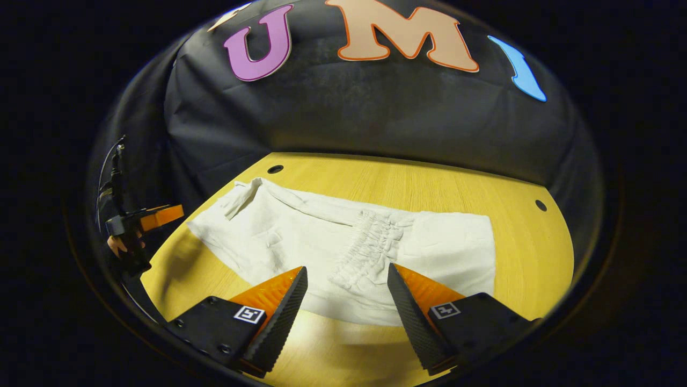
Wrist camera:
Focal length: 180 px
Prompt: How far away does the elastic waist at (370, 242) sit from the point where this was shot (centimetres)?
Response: approximately 21.7 cm

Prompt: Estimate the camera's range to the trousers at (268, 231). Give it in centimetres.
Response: approximately 29.4 cm

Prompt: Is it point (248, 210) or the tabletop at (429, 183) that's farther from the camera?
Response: the tabletop at (429, 183)

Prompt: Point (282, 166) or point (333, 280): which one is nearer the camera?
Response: point (333, 280)

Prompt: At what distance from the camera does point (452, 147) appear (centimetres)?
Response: approximately 40.3 cm

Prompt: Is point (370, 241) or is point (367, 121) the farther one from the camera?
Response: point (367, 121)

